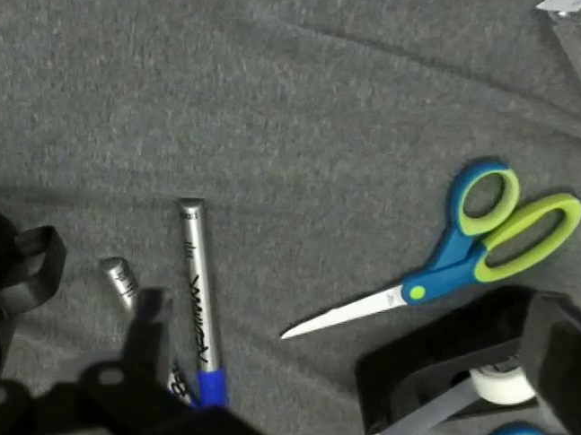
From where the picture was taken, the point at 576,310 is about 6.0 in away.
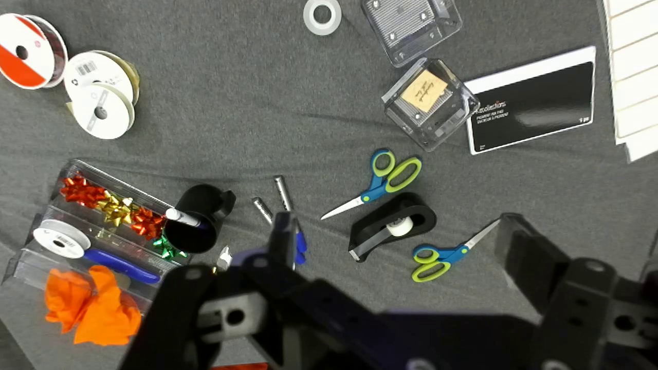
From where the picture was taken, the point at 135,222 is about 26.4 in away.
